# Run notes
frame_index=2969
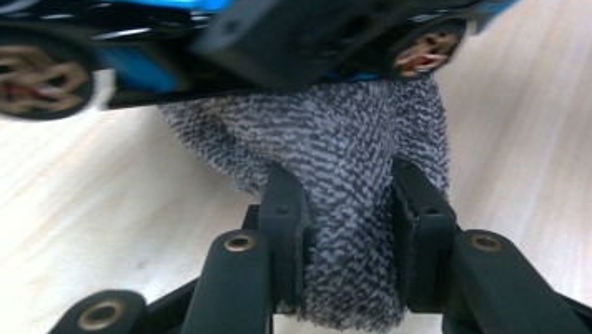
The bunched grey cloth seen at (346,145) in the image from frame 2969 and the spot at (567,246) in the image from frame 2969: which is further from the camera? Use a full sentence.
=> Looking at the bunched grey cloth seen at (346,145) in the image from frame 2969 and the spot at (567,246) in the image from frame 2969, the one further back is the spot at (567,246) in the image from frame 2969.
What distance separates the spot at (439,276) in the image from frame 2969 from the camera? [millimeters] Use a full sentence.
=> From the look of it, the spot at (439,276) in the image from frame 2969 is 73mm from the camera.
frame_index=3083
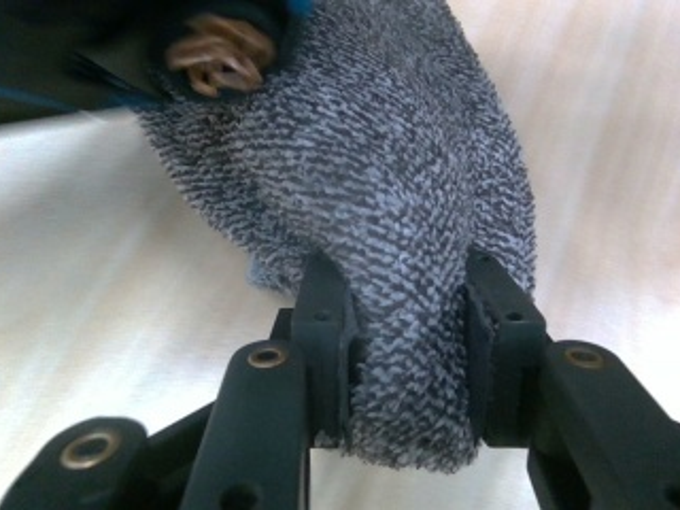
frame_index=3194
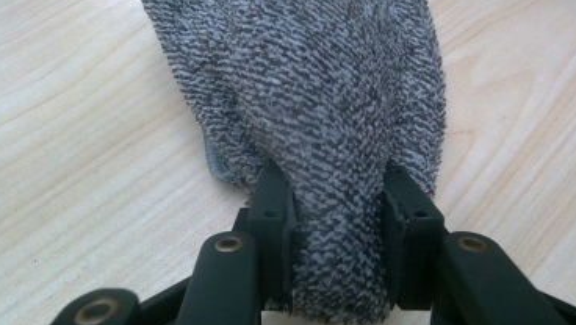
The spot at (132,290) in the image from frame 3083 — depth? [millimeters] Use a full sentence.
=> The distance from the camera to the spot at (132,290) in the image from frame 3083 comes out to 135mm.
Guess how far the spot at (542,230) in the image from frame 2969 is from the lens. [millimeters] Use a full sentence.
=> The distance between the lens and the spot at (542,230) in the image from frame 2969 is 159mm.
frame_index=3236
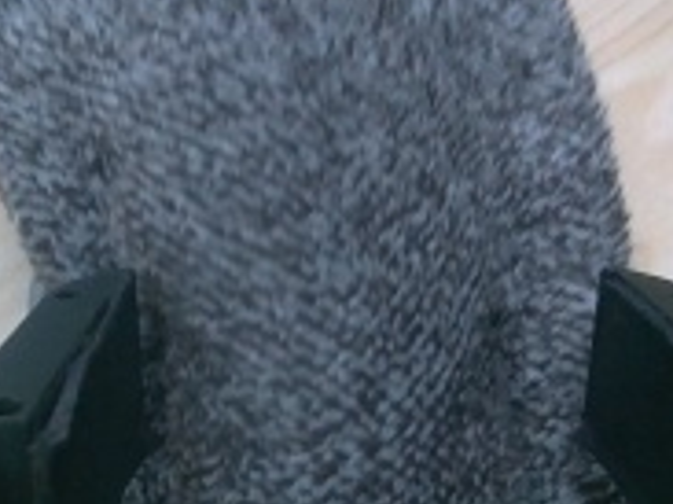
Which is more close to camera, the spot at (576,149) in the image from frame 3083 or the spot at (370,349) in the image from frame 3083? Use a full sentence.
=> Of the spot at (576,149) in the image from frame 3083 and the spot at (370,349) in the image from frame 3083, the camera is closer to the spot at (370,349) in the image from frame 3083.
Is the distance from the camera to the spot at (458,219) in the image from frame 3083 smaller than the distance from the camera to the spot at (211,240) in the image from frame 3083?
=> Yes
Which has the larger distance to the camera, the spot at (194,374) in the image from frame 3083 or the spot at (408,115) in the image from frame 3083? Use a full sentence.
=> Of the spot at (194,374) in the image from frame 3083 and the spot at (408,115) in the image from frame 3083, the more remote from the camera is the spot at (194,374) in the image from frame 3083.
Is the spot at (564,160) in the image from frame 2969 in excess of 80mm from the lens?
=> Yes
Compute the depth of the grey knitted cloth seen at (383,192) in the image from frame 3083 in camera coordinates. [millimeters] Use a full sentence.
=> The distance from the camera to the grey knitted cloth seen at (383,192) in the image from frame 3083 is 84mm.
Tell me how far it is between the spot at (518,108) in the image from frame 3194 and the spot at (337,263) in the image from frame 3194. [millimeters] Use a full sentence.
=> As the crow flies, the spot at (518,108) in the image from frame 3194 to the spot at (337,263) in the image from frame 3194 is 114mm.
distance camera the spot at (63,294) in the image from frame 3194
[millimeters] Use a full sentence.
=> The camera is separated from the spot at (63,294) in the image from frame 3194 by 114mm.
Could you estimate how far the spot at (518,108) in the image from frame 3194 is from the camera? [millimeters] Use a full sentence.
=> The camera is separated from the spot at (518,108) in the image from frame 3194 by 135mm.
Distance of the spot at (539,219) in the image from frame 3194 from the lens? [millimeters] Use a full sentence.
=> The spot at (539,219) in the image from frame 3194 is at a depth of 119mm.
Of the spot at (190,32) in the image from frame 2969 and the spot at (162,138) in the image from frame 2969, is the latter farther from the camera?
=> Yes
